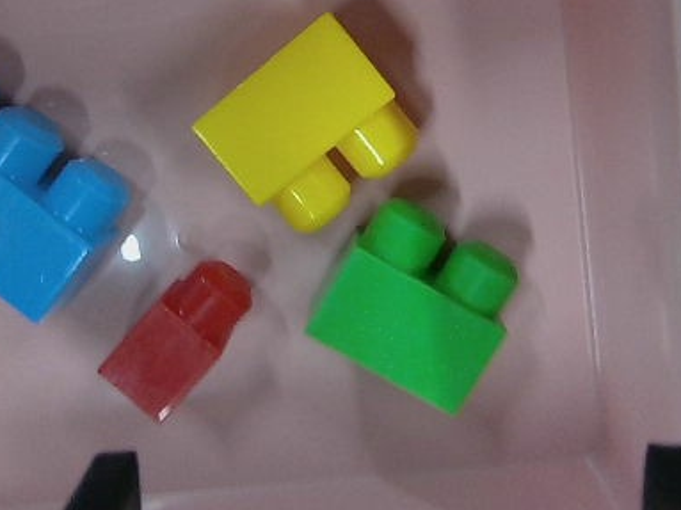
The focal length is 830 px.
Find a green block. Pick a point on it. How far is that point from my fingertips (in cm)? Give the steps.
Where the fingertips would meet: pixel (386, 466), depth ≈ 16.0 cm
Green block: pixel (415, 320), depth ≈ 29.1 cm
Forward = object depth - fingertip depth = 29.1 - 16.0 = 13.1 cm
Right of the fingertips ≈ 2.0 cm
Down from the fingertips ≈ -0.4 cm
Total distance = sqrt(forward^2 + right^2 + down^2) = sqrt(13.1^2 + 2.0^2 + (-0.4)^2) = 13.3 cm
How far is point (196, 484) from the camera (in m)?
0.34
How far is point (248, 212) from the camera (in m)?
0.32
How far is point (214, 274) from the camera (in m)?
0.31
